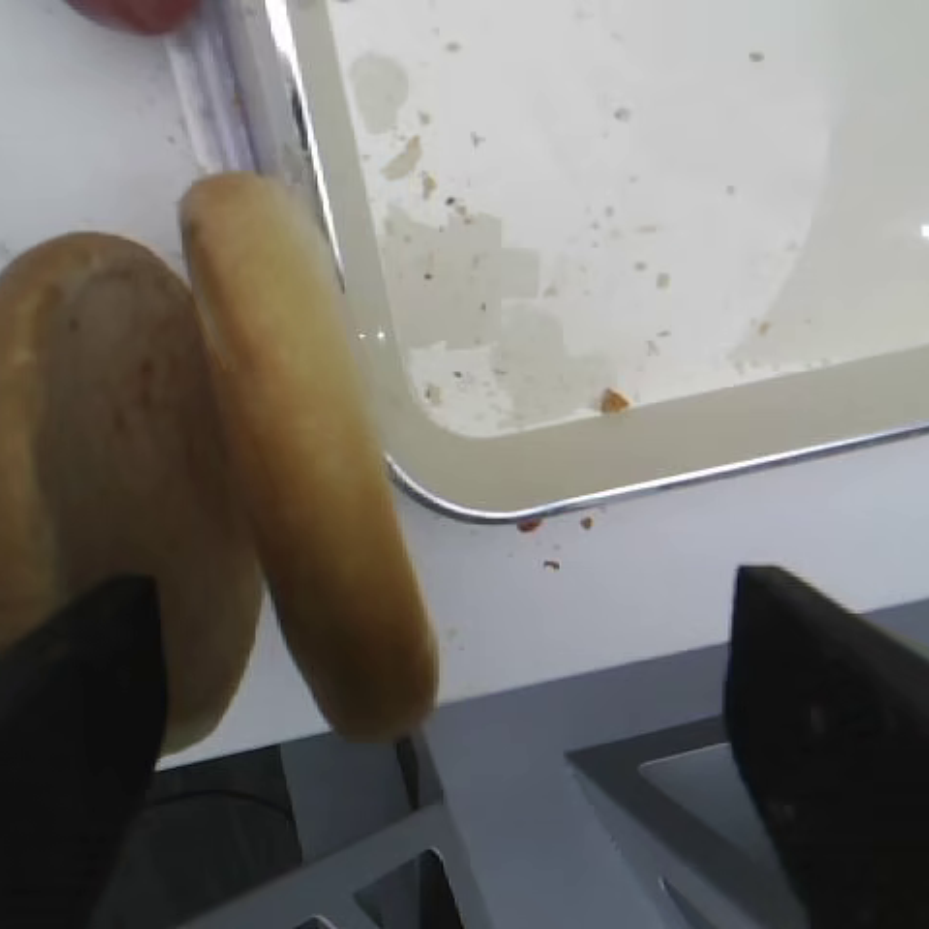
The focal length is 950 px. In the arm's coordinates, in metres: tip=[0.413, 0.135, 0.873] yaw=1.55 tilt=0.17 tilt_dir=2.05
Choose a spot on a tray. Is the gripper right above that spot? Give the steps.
Tray: at (691, 434)
Going straight down, the gripper lands at: (443, 620)
Gap right in the picture ≈ 0.068 m
Gap up in the picture ≈ -0.003 m
Picture right, in the arm's axes = (cos(yaw), sin(yaw)) = (cos(1.55), sin(1.55)) = (0.021, 1.000)
Picture up, in the arm's axes = (-sin(yaw), cos(yaw)) = (-1.000, 0.021)
Move = gap right × picture right + gap up × picture up = 0.068 × (0.021, 1.000) + (-0.003) × (-1.000, 0.021) = (0.004, 0.068) m
Target = tip + move = (0.413, 0.135) + (0.004, 0.068) = (0.417, 0.203) m
Distance to move = √(0.004² + 0.068²) = 0.068 m
Lined up (within 0.02 m)? 0.068 ≥ 0.02, so no
